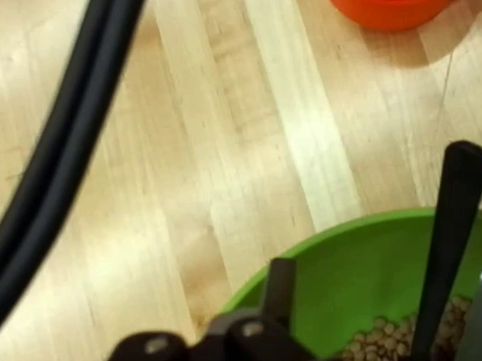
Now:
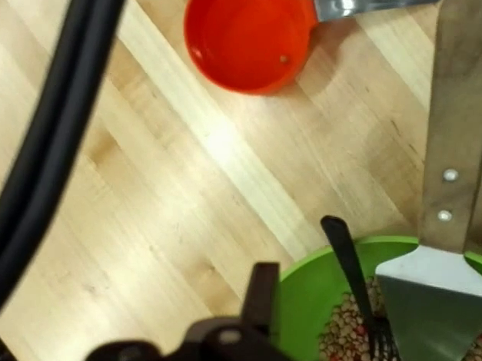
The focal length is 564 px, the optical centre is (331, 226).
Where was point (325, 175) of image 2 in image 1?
[409, 159]
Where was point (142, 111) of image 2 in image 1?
[208, 7]
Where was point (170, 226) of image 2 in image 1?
[179, 157]
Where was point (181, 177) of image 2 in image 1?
[221, 101]
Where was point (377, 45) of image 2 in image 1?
out of view
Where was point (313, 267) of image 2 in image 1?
[371, 248]
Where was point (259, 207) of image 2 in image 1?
[305, 171]
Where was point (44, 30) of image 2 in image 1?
out of view
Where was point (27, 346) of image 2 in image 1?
out of view
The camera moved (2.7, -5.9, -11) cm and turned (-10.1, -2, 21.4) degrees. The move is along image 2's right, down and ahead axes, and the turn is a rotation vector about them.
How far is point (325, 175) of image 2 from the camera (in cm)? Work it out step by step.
Match in image 1: (409, 159)
Lens distortion: small
With the camera's turn undone = (409, 159) rotated by (10.1, 2, -21.4) degrees = (382, 27)
Shift in y = 27 - 175 = -148 px
Pixels from centre = 27 - 226 = -199 px
Depth = (focal length * move down - pixels from centre * move ahead) / shift = (564 * (-5.9) - (-199) * (-11)) / (-148) = (-3327.6 - 2189) / (-148) = -5516.6 / (-148) = 37.3 cm
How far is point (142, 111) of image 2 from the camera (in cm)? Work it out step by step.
Match in image 1: (208, 7)
Lens distortion: small
With the camera's turn undone = (208, 7) rotated by (10.1, 2, -21.4) degrees = (124, -49)
Shift in y = -49 - 111 = -160 px
Pixels from centre = -49 - 226 = -275 px
Depth = (focal length * move down - pixels from centre * move ahead) / shift = (564 * (-5.9) - (-275) * (-11)) / (-160) = (-3327.6 - 3025) / (-160) = -6352.6 / (-160) = 39.7 cm
